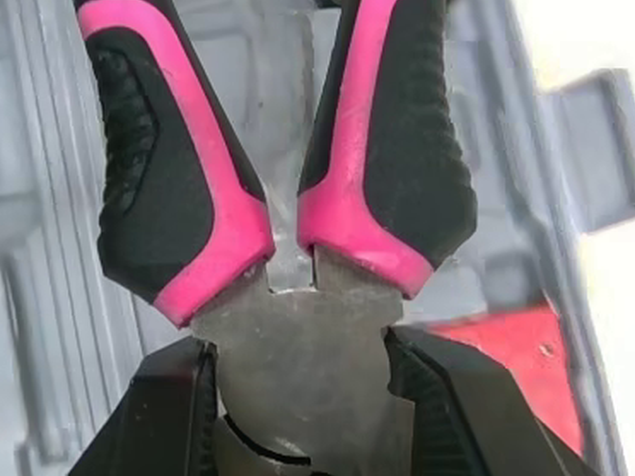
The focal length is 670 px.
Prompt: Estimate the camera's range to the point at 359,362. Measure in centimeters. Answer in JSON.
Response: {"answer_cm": 8.6}

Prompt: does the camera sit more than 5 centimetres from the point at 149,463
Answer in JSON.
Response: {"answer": true}

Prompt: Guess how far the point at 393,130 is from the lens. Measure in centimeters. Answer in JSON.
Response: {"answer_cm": 8.5}

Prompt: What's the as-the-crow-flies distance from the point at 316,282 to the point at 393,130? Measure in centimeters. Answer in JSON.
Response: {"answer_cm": 2.1}

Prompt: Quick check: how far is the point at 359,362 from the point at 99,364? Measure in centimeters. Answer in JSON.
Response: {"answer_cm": 9.8}

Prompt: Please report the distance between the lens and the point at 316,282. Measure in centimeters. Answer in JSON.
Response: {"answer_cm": 8.7}

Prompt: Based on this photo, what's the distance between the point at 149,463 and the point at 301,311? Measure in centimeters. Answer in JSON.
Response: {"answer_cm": 3.0}

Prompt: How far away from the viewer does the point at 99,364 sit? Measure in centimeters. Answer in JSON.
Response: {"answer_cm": 16.3}

